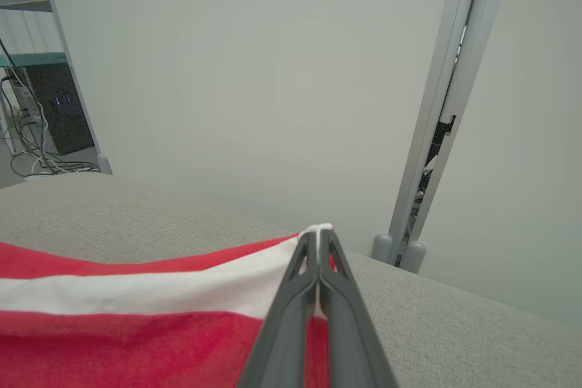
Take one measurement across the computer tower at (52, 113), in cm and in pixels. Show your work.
Actual span ≈ 42.1 cm
Edge pixels: (36, 64), (66, 153)
Span in pixels = √((66 - 36)² + (153 - 64)²) = 94 px
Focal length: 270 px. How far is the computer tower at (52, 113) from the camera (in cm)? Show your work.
Distance from the camera = focal length × actual span / span in pixels = 270 × 42.1 / 94 = 120.9 cm
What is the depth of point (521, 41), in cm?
37.3
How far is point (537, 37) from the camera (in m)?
0.363
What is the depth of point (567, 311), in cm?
49.4
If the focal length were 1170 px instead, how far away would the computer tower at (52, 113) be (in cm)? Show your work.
Distance from the camera = focal length × actual span / span in pixels = 1170 × 42.1 / 94 = 524.0 cm
